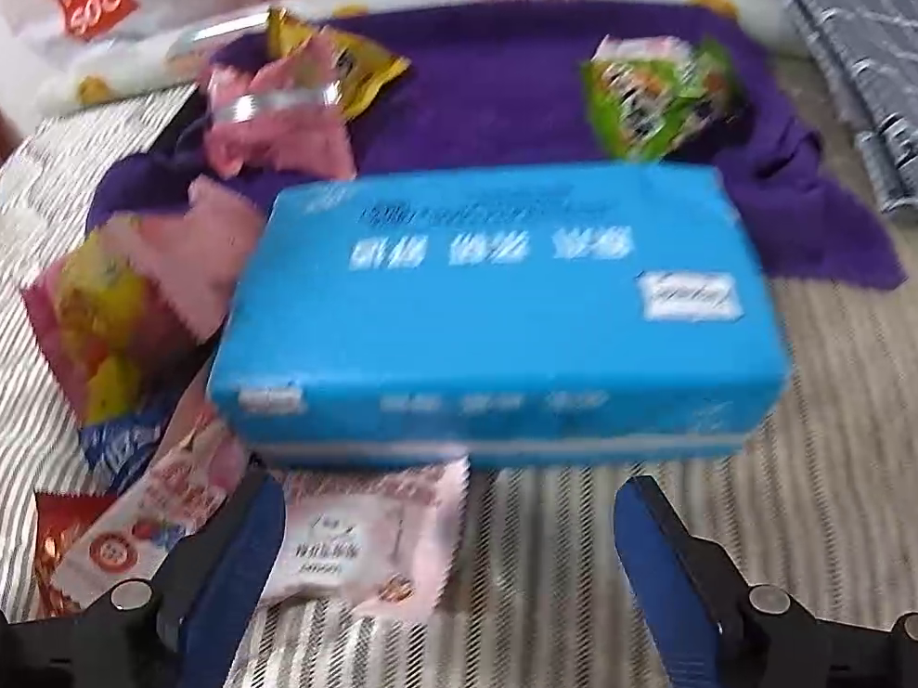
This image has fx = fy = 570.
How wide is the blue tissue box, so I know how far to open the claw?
Approximately 3.7 inches.
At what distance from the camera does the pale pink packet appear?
Approximately 5.9 inches.
